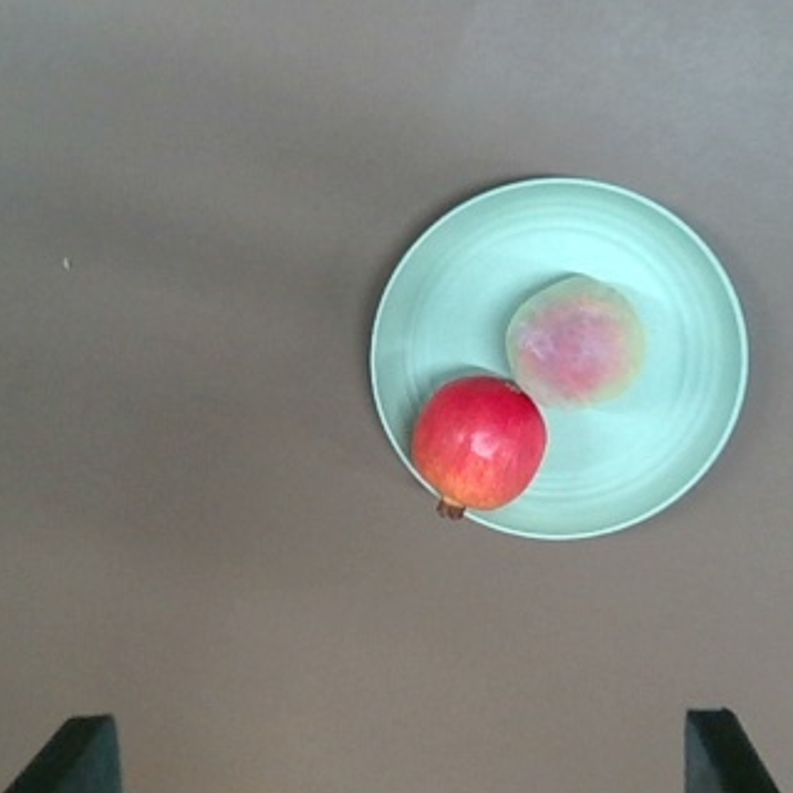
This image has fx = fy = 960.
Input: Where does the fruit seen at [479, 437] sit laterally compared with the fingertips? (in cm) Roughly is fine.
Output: 2 centimeters right
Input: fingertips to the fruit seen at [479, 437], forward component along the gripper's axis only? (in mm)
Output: 380 millimeters
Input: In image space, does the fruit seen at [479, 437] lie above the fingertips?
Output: yes
